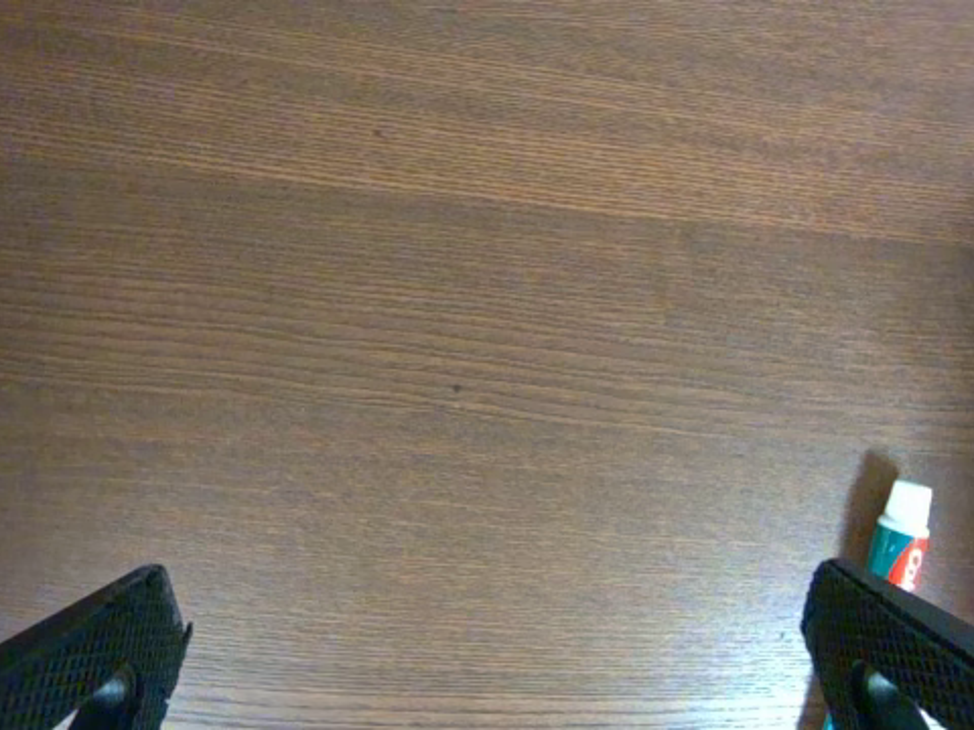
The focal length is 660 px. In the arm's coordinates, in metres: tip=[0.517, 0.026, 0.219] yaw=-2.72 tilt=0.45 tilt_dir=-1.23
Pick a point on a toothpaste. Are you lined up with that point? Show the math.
Toothpaste: at (899, 532)
Going straight down, the gripper lands at: (481, 433)
Error right in the picture ≈ 0.200 m
Error up in the picture ≈ -0.045 m
Picture right, in the arm's axes = (cos(yaw), sin(yaw)) = (cos(-2.72), sin(-2.72)) = (-0.912, -0.409)
Picture up, in the arm's axes = (-sin(yaw), cos(yaw)) = (0.409, -0.912)
Move = error right * picture right + error up * picture up = 0.200 * (-0.912, -0.409) + (-0.045) * (0.409, -0.912) = (-0.201, -0.041) m
Goal = tip + move = (0.517, 0.026) + (-0.201, -0.041) = (0.316, -0.015) m
Distance to move = sqrt((-0.201)^2 + (-0.041)^2) = 0.205 m
Lined up (within 0.02 m)? 0.205 >= 0.02, so no
